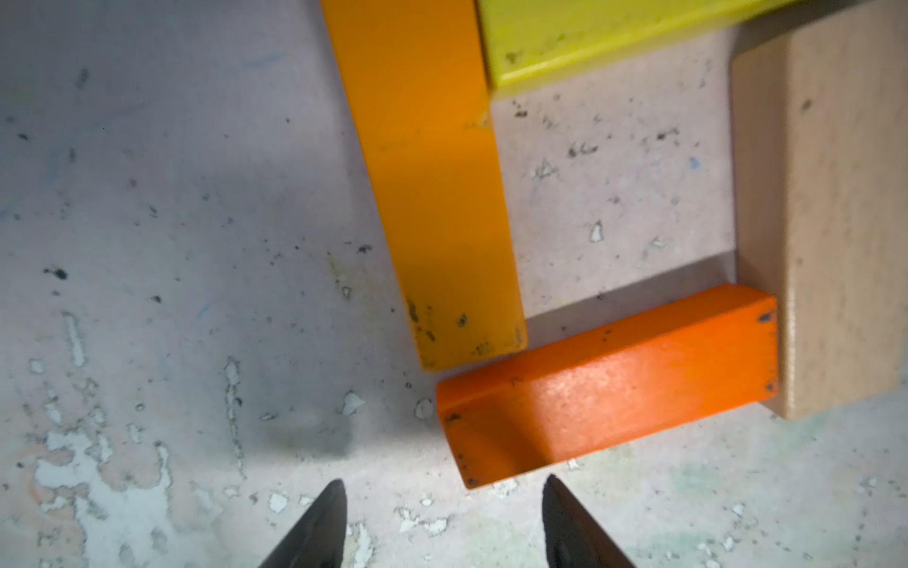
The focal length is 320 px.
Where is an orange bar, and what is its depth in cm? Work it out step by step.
Location: (673, 365)
Edge pixels: (445, 433), (776, 332)
Apparent size = √((776 − 445)² + (433 − 332)²) = 346 px
Real size ≈ 8.9 cm
Depth = focal length × real size ÷ apparent size = 320 × 8.9 ÷ 346 = 8.2 cm
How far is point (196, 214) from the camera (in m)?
0.081
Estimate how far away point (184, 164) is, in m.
0.078
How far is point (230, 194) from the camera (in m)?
0.080
